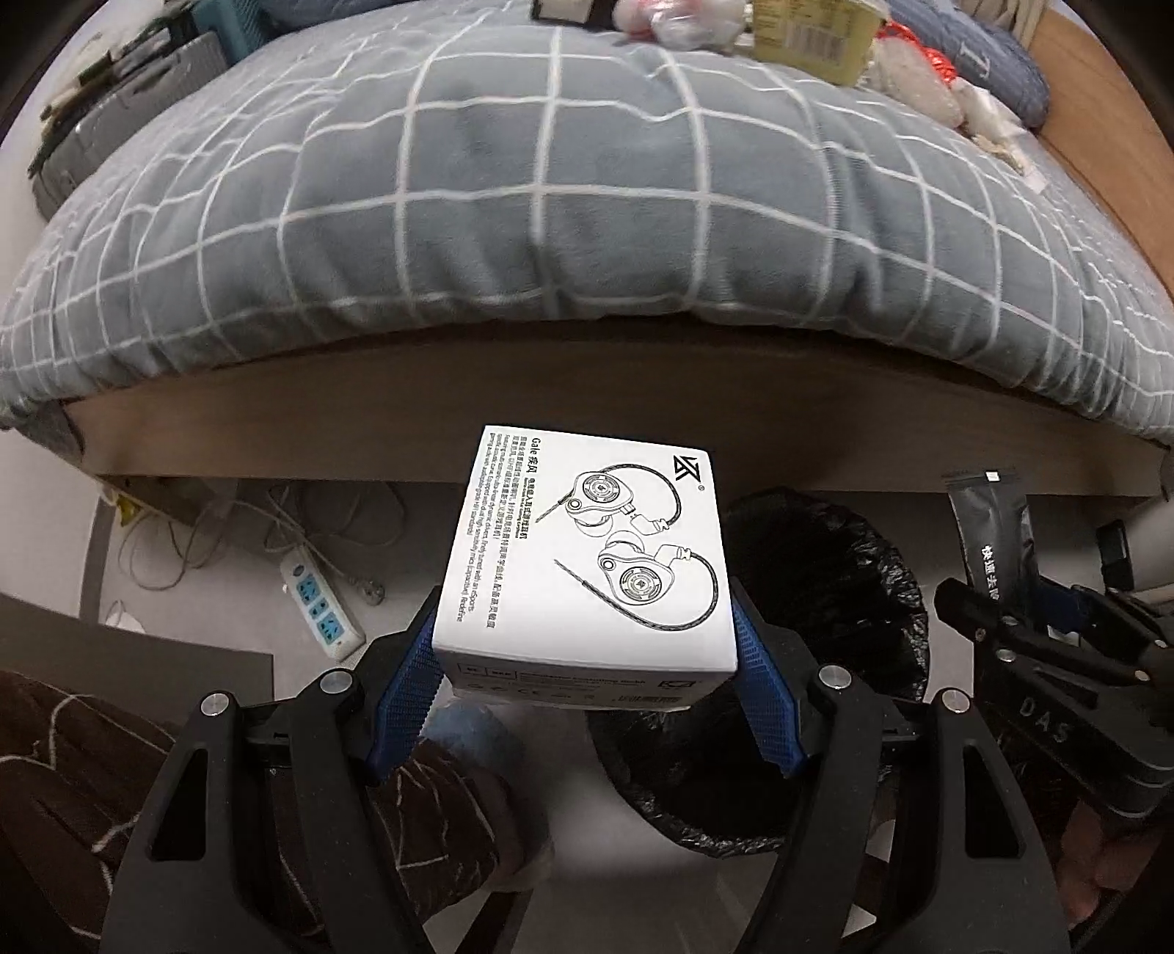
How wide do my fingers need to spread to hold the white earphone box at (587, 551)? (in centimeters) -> 6.7 cm wide.
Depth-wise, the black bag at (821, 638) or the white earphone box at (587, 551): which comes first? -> That's the white earphone box.
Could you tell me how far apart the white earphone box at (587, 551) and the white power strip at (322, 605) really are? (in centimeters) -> About 56.5 cm, straight-line.
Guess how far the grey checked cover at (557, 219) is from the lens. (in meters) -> That's 0.118 m.
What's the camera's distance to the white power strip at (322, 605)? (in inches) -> Its depth is about 20.6 in.
